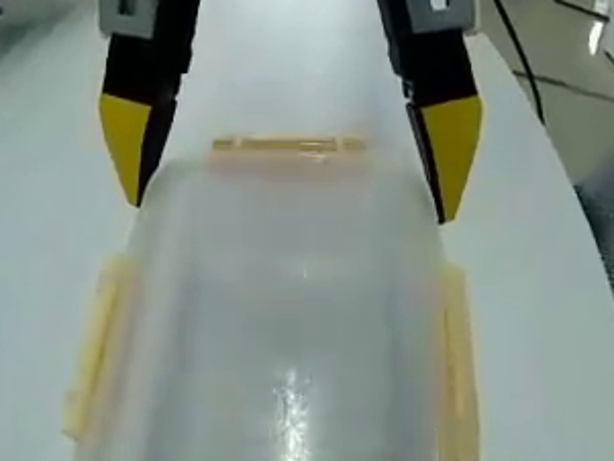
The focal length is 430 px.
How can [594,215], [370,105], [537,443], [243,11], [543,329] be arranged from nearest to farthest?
[537,443], [543,329], [594,215], [370,105], [243,11]

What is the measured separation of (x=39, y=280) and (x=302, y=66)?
0.843 feet

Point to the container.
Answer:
(272, 411)

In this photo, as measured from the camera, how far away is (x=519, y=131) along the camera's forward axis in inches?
11.74

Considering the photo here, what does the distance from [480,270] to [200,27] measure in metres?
0.355

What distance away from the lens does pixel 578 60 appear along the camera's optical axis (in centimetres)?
202.1

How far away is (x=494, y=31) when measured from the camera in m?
2.064

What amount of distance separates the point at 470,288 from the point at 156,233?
0.514 ft

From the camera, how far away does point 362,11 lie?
42.0cm

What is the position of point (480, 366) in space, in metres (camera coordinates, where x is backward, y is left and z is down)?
(-0.187, -0.084, 0.061)

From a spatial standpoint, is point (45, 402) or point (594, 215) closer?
point (45, 402)

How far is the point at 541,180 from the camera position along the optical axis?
266 mm

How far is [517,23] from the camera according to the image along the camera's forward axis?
2225 millimetres

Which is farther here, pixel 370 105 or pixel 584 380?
pixel 370 105

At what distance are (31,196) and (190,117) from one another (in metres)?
0.128

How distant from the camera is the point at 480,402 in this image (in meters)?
0.176

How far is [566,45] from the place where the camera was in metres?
2.118

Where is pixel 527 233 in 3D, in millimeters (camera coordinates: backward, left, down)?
(-237, -133, -3)
